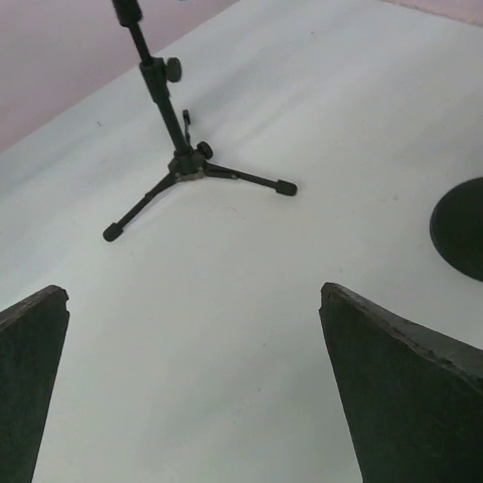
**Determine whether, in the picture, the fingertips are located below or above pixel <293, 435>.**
The fingertips appear above pixel <293, 435> in the picture.

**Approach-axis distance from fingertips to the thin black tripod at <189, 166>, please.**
11.4 in along the approach axis.

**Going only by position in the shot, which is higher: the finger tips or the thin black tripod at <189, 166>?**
In the shot, the thin black tripod at <189, 166> appears higher than the finger tips.

